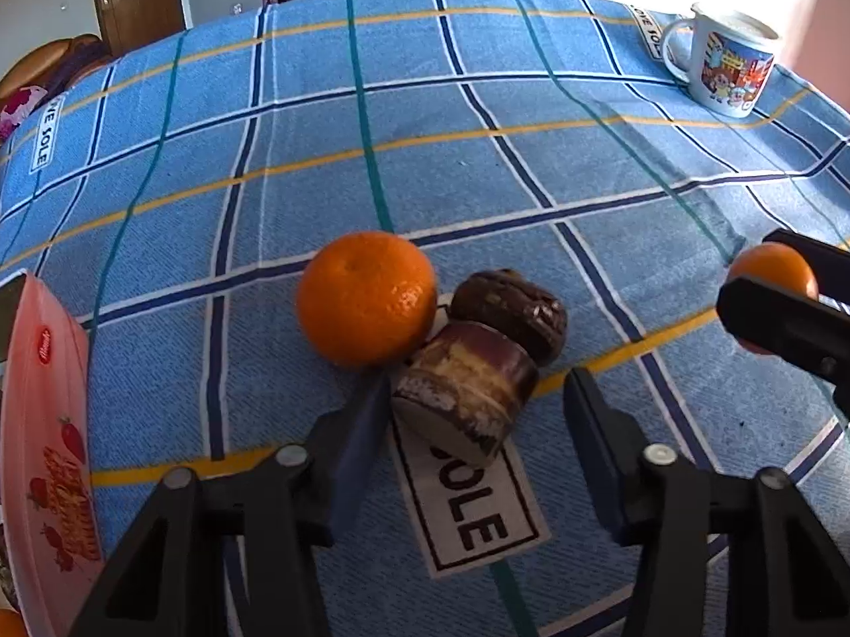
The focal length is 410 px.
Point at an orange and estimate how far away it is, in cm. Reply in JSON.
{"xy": [367, 292], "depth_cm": 11.2}
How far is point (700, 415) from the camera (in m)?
0.126
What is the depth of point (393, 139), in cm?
22.6
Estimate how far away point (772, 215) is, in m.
0.210
